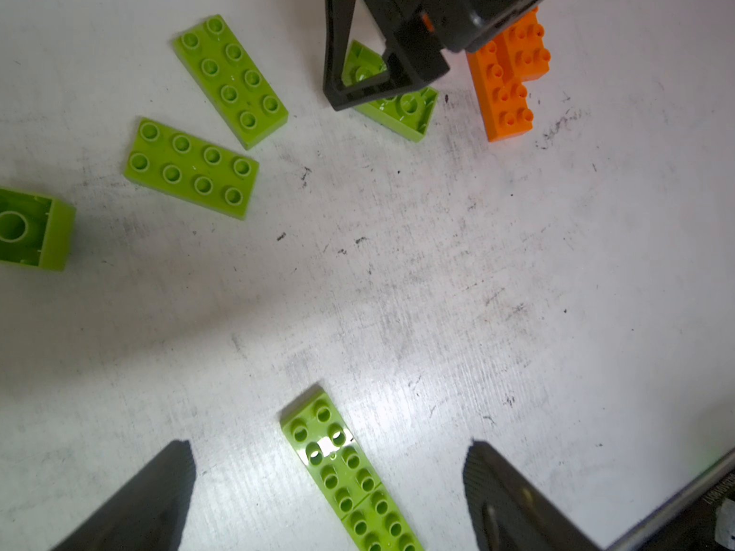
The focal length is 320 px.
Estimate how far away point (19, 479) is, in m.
0.155
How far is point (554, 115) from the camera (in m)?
0.246
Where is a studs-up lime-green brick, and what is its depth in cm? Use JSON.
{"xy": [209, 50], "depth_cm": 17.5}
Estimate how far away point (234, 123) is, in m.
0.177
